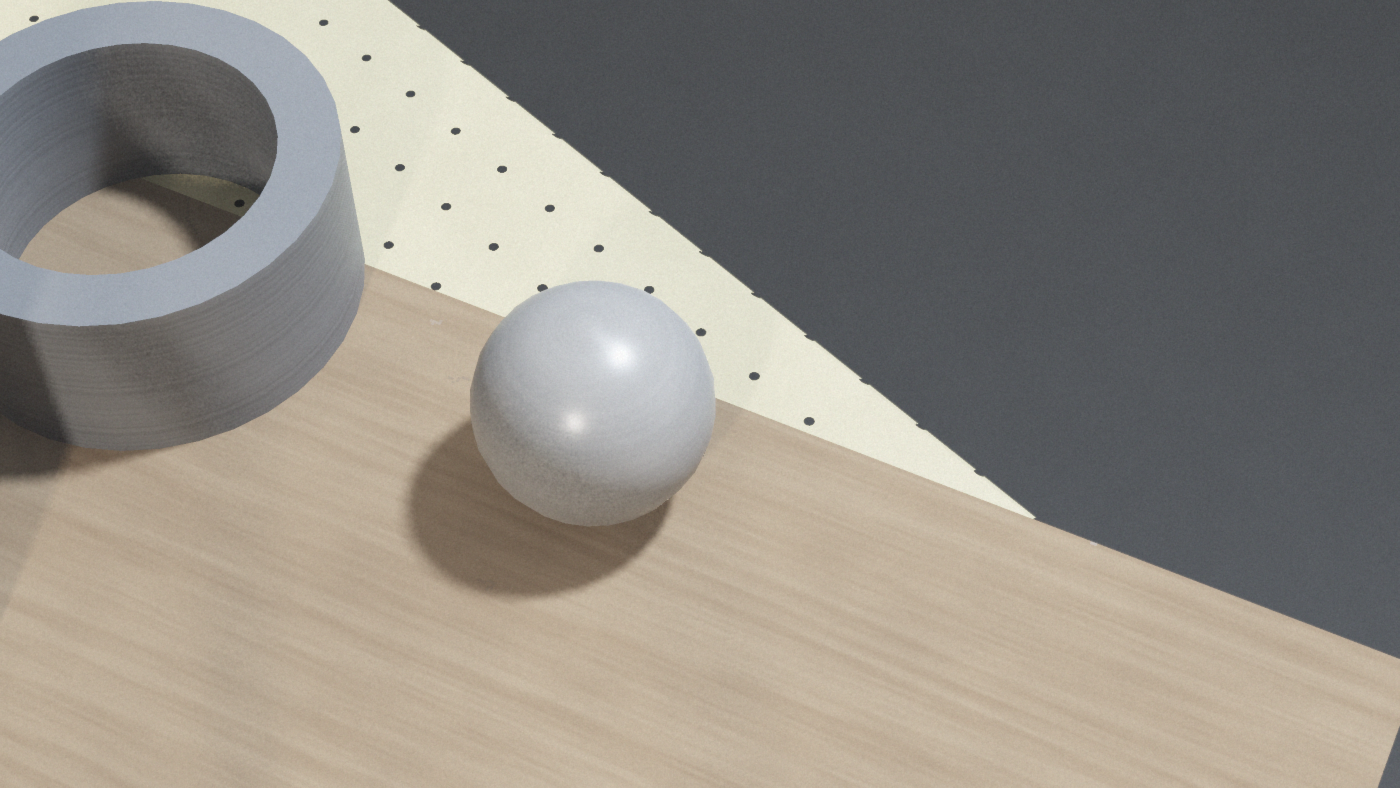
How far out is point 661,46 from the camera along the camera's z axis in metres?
1.943

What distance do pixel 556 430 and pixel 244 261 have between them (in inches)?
3.47

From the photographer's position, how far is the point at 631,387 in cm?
53.0

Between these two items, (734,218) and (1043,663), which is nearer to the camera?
(1043,663)

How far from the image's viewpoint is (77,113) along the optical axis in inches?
24.18

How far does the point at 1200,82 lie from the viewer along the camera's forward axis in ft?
6.271

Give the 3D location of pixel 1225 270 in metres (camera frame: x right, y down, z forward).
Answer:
(0.391, -0.092, 1.792)

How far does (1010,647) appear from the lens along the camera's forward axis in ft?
1.798

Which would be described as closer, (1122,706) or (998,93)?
(1122,706)

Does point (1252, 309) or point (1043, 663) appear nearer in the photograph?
point (1043, 663)

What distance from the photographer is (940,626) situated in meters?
0.552

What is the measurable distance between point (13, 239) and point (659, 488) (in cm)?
19.3

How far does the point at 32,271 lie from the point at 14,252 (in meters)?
0.067

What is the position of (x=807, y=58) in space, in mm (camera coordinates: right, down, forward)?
(86, -269, 1932)

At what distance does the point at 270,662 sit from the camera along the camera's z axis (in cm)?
54.8

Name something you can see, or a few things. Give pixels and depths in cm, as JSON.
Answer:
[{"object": "ball", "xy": [592, 403], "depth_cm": 52.8}]

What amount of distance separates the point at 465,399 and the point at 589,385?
73mm

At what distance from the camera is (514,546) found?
0.566 metres
